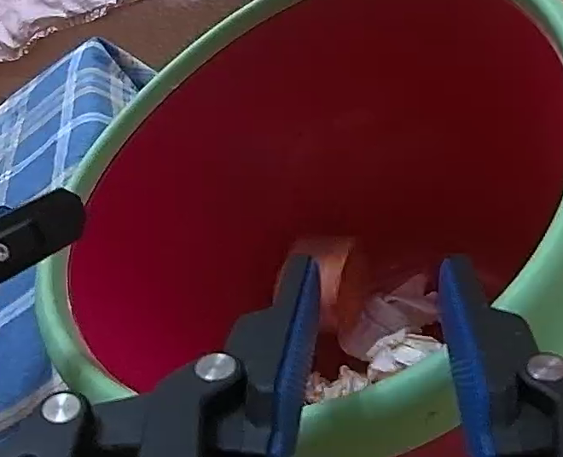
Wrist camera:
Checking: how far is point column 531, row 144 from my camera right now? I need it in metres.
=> The camera is 0.233 m from point column 531, row 144.
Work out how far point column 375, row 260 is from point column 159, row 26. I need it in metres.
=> It's about 0.701 m.
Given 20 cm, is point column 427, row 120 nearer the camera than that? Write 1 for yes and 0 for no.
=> 0
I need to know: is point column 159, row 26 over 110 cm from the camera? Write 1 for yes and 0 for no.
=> 0
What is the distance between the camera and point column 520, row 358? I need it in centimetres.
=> 7.8 cm.
